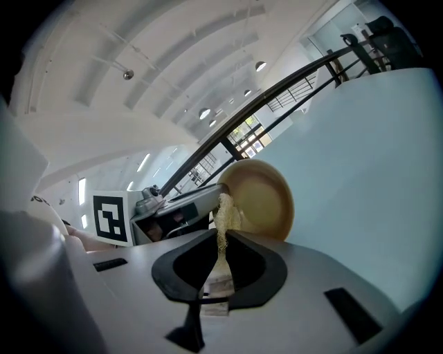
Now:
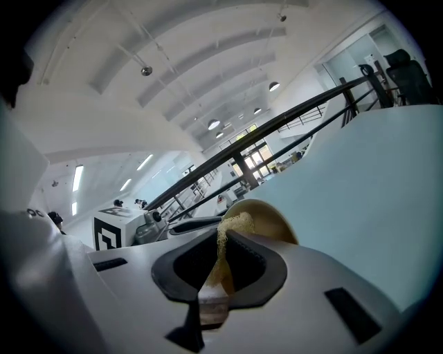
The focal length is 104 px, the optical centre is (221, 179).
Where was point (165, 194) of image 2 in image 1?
[165, 186]
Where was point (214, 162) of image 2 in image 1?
[204, 149]
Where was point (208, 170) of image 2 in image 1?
[200, 157]
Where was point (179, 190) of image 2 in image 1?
[177, 180]
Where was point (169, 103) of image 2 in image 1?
[157, 100]
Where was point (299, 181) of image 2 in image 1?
[279, 152]
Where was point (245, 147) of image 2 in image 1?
[231, 130]
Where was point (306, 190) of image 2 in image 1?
[283, 158]
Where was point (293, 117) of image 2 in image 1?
[274, 95]
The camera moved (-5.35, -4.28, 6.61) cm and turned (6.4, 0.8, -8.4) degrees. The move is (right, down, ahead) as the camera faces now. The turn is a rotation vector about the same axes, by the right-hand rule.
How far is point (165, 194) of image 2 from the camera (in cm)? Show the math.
In image 1: (165, 186)
Lens distortion: too large to triangulate
Depth ≈ 77.8 cm
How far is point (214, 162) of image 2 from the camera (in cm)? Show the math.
In image 1: (204, 149)
Lens distortion: small
Without the rotation = (204, 149) rotated by (-6.4, -0.8, 8.4) degrees = (207, 159)
Parallax in x = 207 − 214 = -7 px, too small to triangulate
Depth ≈ 70.2 cm
